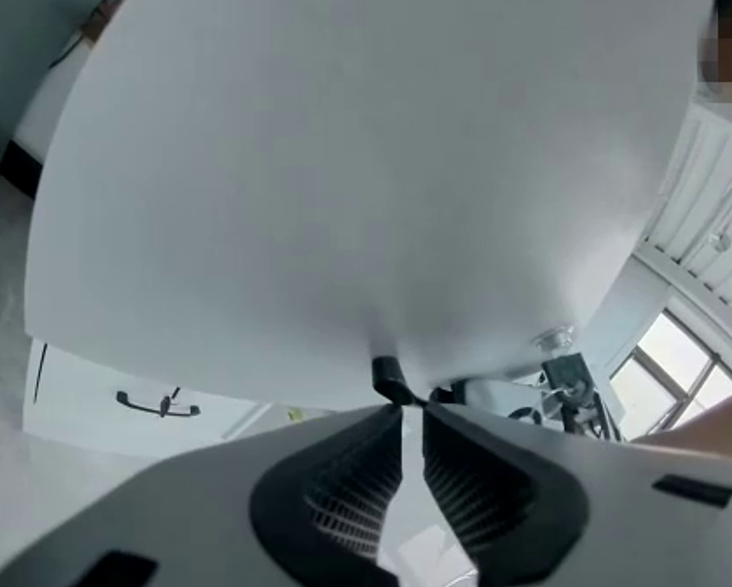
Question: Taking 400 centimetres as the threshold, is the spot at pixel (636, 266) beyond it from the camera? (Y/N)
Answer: N

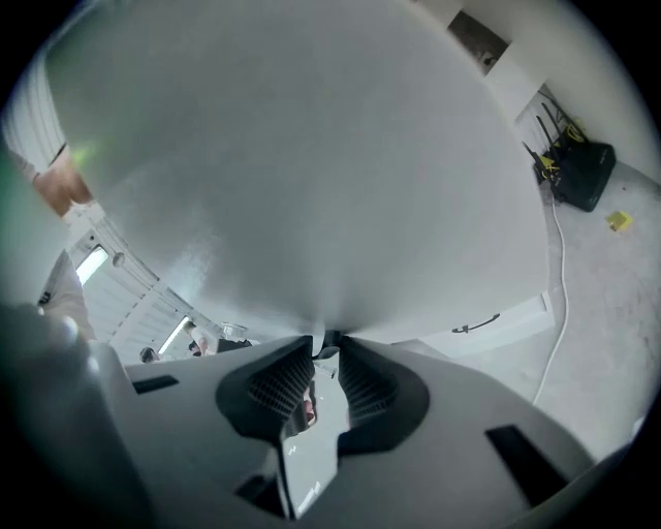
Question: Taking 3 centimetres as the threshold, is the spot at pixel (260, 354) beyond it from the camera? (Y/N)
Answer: Y

